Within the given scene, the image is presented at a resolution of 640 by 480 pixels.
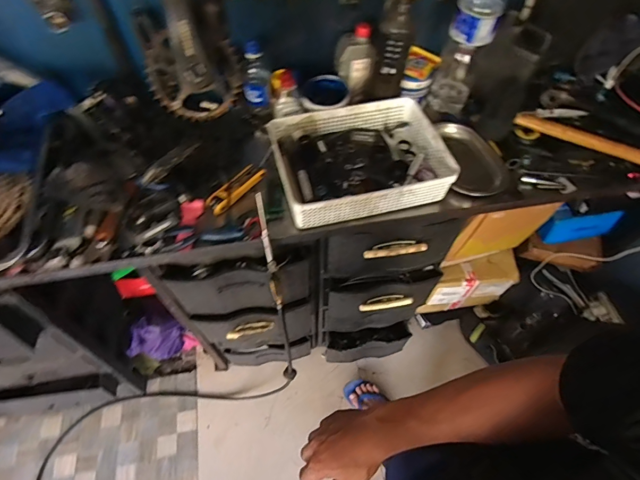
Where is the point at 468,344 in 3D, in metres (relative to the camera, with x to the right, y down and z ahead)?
(0.565, 0.397, 1.426)

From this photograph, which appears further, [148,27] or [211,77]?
[148,27]

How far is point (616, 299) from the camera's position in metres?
1.219

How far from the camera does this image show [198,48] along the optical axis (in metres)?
0.548

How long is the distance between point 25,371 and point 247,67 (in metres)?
1.033

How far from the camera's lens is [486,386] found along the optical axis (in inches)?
16.11

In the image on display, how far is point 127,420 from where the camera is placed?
4.279 ft

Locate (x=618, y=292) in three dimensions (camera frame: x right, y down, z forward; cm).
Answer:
(96.7, 17.1, 121.5)

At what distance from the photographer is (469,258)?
45.08 inches

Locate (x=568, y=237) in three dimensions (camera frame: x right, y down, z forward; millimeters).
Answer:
(736, -7, 1113)

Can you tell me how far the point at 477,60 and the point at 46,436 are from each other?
1737mm

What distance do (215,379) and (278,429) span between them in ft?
0.951

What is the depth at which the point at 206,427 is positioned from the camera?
51.36 inches

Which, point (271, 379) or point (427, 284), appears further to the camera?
point (271, 379)

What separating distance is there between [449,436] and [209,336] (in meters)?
0.720

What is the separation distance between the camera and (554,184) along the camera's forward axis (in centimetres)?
80.6

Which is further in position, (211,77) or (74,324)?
(74,324)

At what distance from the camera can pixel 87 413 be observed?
1.346 m

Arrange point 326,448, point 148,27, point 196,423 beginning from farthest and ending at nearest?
point 196,423, point 148,27, point 326,448

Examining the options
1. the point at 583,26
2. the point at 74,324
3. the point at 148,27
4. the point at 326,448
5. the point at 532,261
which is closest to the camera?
the point at 326,448

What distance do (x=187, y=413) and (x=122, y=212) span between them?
2.980 feet

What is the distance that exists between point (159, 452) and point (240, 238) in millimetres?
989

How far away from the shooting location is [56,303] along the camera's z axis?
917 millimetres
